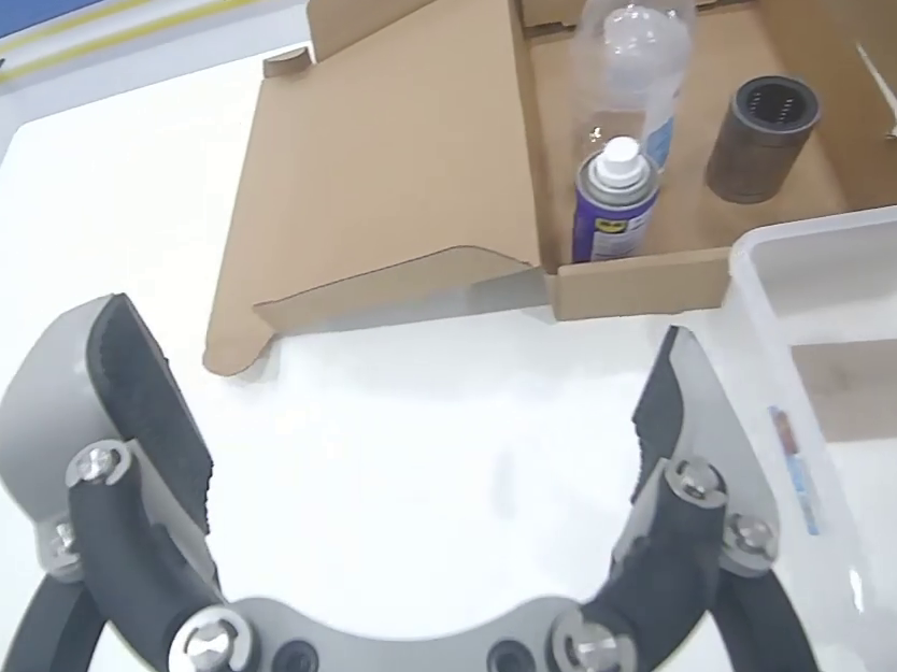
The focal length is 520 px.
The dark cylinder at (773, 112) never gets reached by a sideways scan starting at the image centre if the scan goes which way, right or left?
Left.

Which side of the dark cylinder at (773, 112) do I nudge, right or left, so it ends up farther from the middle of the image?
Left.

